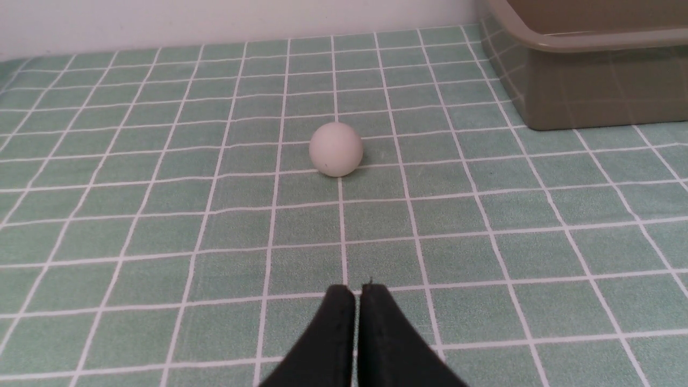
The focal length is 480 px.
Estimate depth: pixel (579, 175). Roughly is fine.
Approximately 36 centimeters.

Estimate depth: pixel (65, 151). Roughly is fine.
Approximately 40 centimeters.

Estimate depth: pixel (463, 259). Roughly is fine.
Approximately 31 centimeters.

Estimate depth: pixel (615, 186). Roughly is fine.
Approximately 35 centimeters.

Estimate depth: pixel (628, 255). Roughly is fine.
Approximately 31 centimeters.

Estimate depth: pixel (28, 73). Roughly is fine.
Approximately 50 centimeters.

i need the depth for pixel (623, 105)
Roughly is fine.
37 centimeters from the camera.

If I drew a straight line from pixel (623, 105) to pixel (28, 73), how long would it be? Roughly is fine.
Straight line: 56 centimeters.

